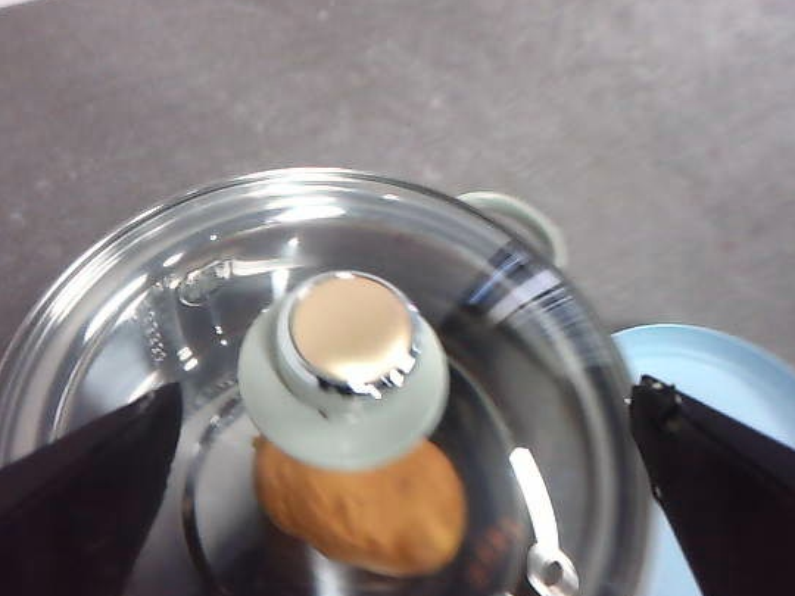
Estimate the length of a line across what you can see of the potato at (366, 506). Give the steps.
Physical size ≈ 8.8 cm
Endpoints: (261, 504), (465, 509)
Apparent size = √((465 - 261)² + (509 - 504)²) = 204 px
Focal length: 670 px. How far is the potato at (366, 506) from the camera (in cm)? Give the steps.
Depth = focal length × physical size / apparent size = 670 × 8.8 / 204 = 28.9 cm
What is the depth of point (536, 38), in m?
0.661
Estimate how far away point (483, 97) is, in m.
0.595
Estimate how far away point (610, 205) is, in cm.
53.7
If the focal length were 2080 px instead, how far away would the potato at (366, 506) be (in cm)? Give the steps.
Depth = focal length × physical size / apparent size = 2080 × 8.8 / 204 = 89.7 cm
